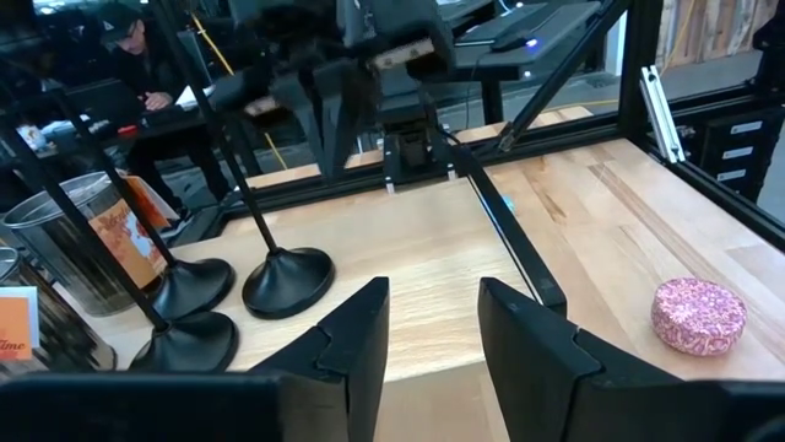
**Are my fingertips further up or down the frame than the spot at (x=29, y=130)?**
The fingertips are further down in the frame.

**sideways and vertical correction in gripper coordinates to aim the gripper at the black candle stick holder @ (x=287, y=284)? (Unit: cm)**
To center the black candle stick holder @ (x=287, y=284) on the tool axis, the gripper moves 8.8 centimetres to the left and 8.0 centimetres down.

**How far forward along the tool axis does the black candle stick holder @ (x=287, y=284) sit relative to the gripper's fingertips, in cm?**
The axial distance from the jaws to the black candle stick holder @ (x=287, y=284) is 15.4 centimetres.

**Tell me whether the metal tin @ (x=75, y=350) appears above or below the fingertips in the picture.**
In the picture, the metal tin @ (x=75, y=350) is below the fingertips.

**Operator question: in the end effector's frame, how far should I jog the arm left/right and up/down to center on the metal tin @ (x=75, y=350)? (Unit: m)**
In the gripper frame, pointing the fingers straight at the metal tin @ (x=75, y=350) calls for a shift of 0.204 metres to the left and 0.096 metres down.

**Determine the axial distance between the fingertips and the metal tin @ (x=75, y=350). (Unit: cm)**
The along-axis distance from the fingertips to the metal tin @ (x=75, y=350) works out to 10.0 centimetres.

